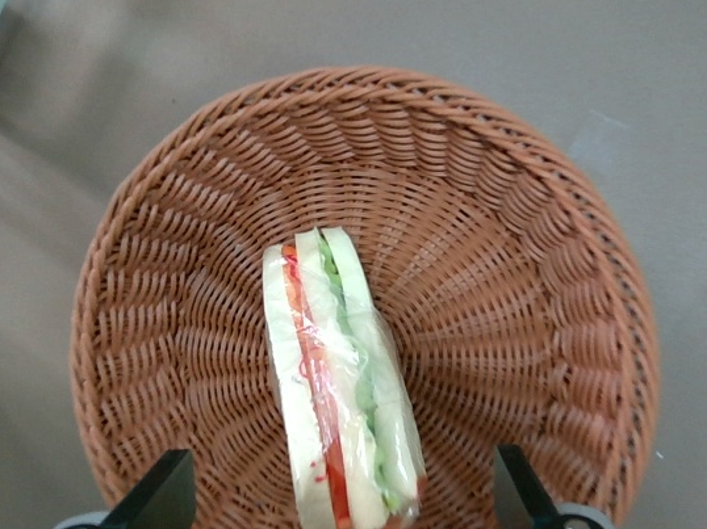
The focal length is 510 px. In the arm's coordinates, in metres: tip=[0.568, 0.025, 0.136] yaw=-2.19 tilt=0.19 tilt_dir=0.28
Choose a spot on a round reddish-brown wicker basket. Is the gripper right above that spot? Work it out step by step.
Round reddish-brown wicker basket: at (521, 235)
Spot straight below the gripper: (363, 392)
Error right in the image: about 0.072 m
Error up in the image: about 0.064 m
Image right, in the arm's axes = (cos(yaw), sin(yaw)) = (cos(-2.19), sin(-2.19)) = (-0.580, -0.814)
Image up, in the arm's axes = (-sin(yaw), cos(yaw)) = (0.814, -0.580)
Move = error right * image right + error up * image up = 0.072 * (-0.580, -0.814) + 0.064 * (0.814, -0.580) = (0.010, -0.096) m
New position = tip + move = (0.568, 0.025) + (0.010, -0.096) = (0.578, -0.071) m
Length of the move = sqrt(0.010^2 + (-0.096)^2) = 0.097 m
Lined up (within 0.02 m)? 0.097 >= 0.02, so no
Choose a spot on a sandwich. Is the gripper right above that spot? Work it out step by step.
Sandwich: at (334, 380)
Spot straight below the gripper: (363, 392)
Error right in the image: about -0.012 m
Error up in the image: about 0.005 m
Image right, in the arm's axes = (cos(yaw), sin(yaw)) = (cos(-2.19), sin(-2.19)) = (-0.580, -0.814)
Image up, in the arm's axes = (-sin(yaw), cos(yaw)) = (0.814, -0.580)
Move = error right * image right + error up * image up = -0.012 * (-0.580, -0.814) + 0.005 * (0.814, -0.580) = (0.011, 0.007) m
New position = tip + move = (0.568, 0.025) + (0.011, 0.007) = (0.579, 0.032) m
Length of the move = sqrt(0.011^2 + 0.007^2) = 0.013 m
Lined up (within 0.02 m)? 0.013 < 0.02, so yes
